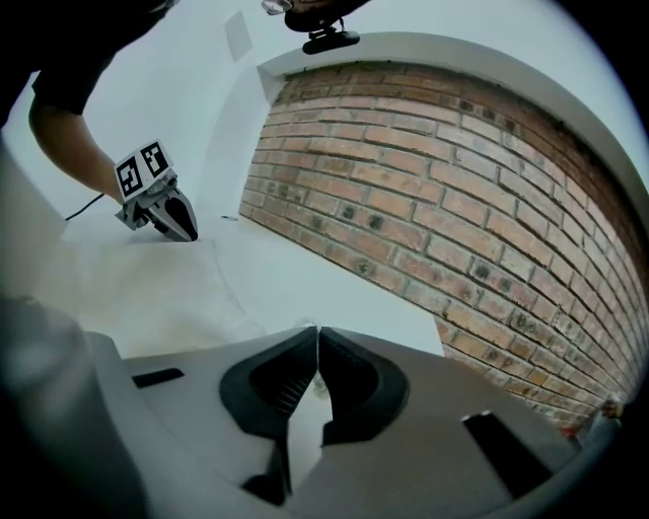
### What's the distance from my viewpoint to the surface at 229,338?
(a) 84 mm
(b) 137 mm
(b)

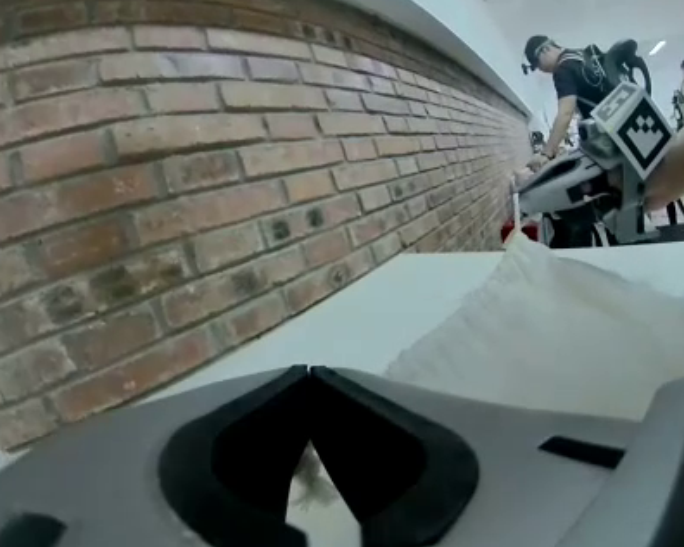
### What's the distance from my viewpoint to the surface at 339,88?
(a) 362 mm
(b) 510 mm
(b)

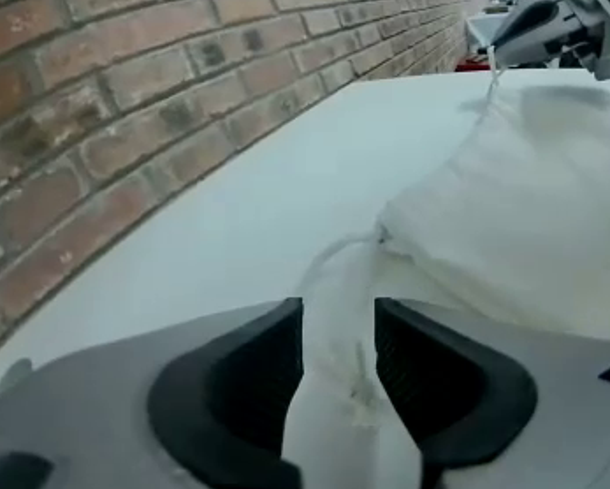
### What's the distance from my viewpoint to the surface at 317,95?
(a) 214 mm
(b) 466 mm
(b)

